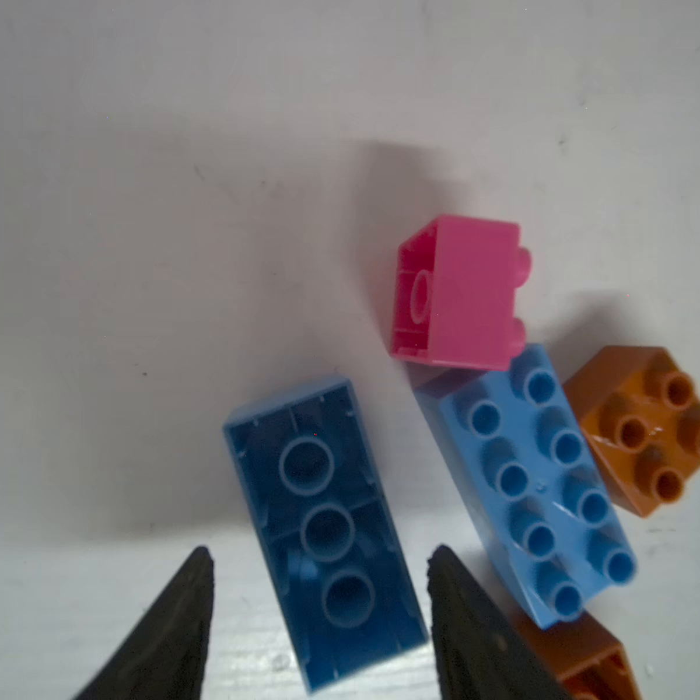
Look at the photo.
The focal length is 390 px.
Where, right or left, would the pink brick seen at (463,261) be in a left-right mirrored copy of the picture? left
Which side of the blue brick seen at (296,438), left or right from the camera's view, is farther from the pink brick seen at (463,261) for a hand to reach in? left
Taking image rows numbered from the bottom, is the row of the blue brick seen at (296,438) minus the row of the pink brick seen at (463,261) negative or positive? negative
